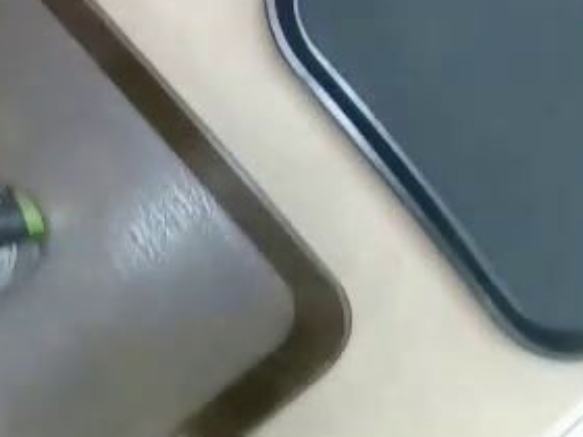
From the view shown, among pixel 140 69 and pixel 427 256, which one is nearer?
pixel 140 69

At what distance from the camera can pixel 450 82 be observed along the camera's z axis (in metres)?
0.36

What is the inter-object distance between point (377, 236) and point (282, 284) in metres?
0.05

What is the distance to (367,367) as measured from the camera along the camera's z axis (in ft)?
1.19

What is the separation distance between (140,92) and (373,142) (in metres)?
0.11

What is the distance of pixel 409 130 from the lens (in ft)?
1.17

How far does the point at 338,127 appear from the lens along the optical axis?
35.3 centimetres

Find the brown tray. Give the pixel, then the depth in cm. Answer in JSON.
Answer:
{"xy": [136, 221], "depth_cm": 34.2}

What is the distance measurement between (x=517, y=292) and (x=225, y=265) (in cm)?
14.5

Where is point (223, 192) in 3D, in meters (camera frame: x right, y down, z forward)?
(-0.031, -0.012, 0.343)

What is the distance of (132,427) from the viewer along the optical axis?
0.35 meters

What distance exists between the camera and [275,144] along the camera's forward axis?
1.153 ft

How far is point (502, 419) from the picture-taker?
1.212 feet

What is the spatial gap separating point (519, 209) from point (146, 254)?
182 millimetres

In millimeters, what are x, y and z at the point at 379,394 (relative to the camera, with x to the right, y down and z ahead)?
(45, 85, 363)

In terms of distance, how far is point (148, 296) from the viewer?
13.57 inches
